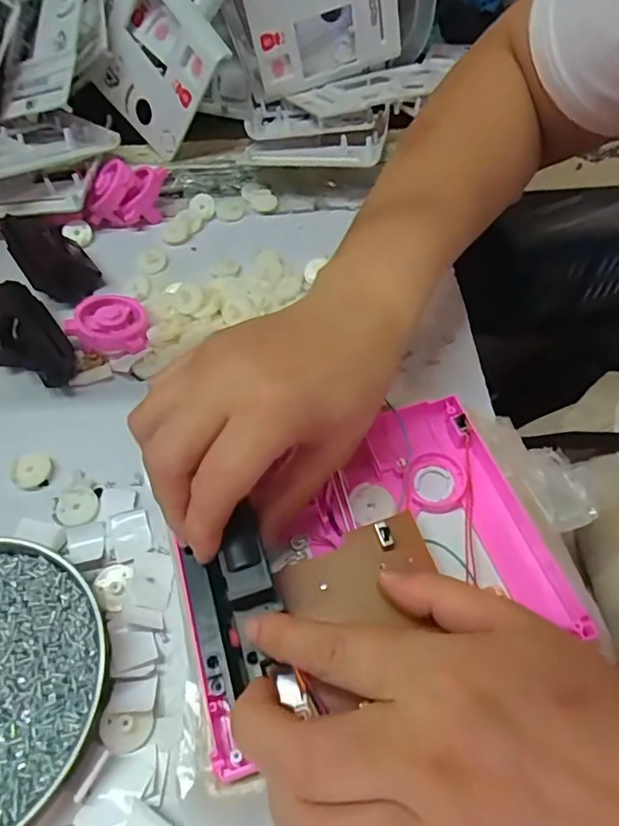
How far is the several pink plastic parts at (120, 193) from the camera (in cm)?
45.8
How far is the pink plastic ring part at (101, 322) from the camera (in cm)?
38.3
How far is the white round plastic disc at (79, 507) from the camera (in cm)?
31.2
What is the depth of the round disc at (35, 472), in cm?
32.6
